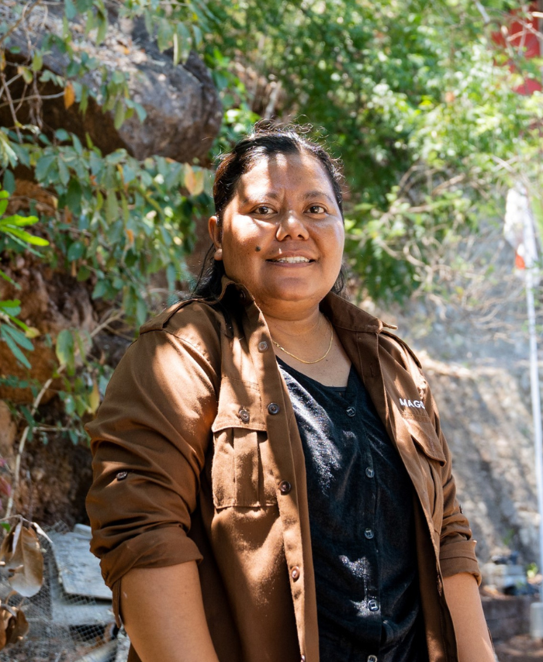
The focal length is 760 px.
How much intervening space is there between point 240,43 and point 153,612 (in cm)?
564

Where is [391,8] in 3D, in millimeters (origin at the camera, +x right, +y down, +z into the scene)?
(1084, -2922, 6871)

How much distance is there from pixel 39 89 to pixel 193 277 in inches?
77.6

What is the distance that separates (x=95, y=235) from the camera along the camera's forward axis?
11.0 ft

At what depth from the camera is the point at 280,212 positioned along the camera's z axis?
5.58 ft

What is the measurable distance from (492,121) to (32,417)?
442 centimetres

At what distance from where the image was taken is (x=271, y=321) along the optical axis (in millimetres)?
1759

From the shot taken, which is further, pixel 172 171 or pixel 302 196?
pixel 172 171

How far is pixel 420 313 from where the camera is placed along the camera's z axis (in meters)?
8.52

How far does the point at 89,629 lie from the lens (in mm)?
2844

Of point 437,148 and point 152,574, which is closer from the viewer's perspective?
point 152,574

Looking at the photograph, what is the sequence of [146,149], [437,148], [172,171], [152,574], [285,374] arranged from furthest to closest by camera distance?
1. [437,148]
2. [146,149]
3. [172,171]
4. [285,374]
5. [152,574]

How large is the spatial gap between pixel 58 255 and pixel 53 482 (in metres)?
1.15

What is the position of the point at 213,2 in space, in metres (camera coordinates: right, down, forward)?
(-0.43, -2.43, 5.62)

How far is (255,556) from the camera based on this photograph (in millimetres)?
1356

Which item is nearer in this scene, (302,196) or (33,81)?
(302,196)

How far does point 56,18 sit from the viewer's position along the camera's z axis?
3.77 meters

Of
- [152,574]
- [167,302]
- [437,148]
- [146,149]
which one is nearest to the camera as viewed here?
[152,574]

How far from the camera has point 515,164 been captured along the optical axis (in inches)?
254

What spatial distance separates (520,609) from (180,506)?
6.20 m

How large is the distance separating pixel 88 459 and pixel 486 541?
489 cm

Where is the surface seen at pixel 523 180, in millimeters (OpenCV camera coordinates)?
(2112, -1262, 6355)

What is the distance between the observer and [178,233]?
443 cm
